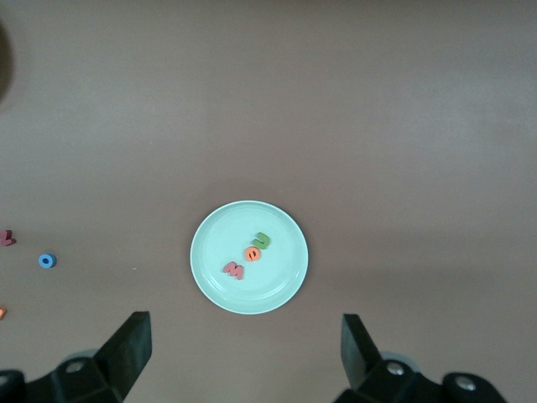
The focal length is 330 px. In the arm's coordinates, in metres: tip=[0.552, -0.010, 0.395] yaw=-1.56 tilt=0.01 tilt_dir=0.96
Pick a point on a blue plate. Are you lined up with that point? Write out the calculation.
Blue plate: pixel (273, 279)
Going straight down, the gripper lands at: (264, 212)
Gap right in the picture: about 0.014 m
Gap up in the picture: about -0.119 m
Picture right, in the arm's axes = (cos(yaw), sin(yaw)) = (cos(-1.56), sin(-1.56)) = (0.011, -1.000)
Picture up, in the arm's axes = (-sin(yaw), cos(yaw)) = (1.000, 0.011)
Move = gap right * picture right + gap up * picture up = 0.014 * (0.011, -1.000) + (-0.119) * (1.000, 0.011) = (-0.119, -0.015) m
Target = tip + move = (0.552, -0.010) + (-0.119, -0.015) = (0.433, -0.025) m
Length of the move = sqrt((-0.119)^2 + (-0.015)^2) = 0.120 m
Lined up (within 0.02 m)? 0.120 >= 0.02, so no
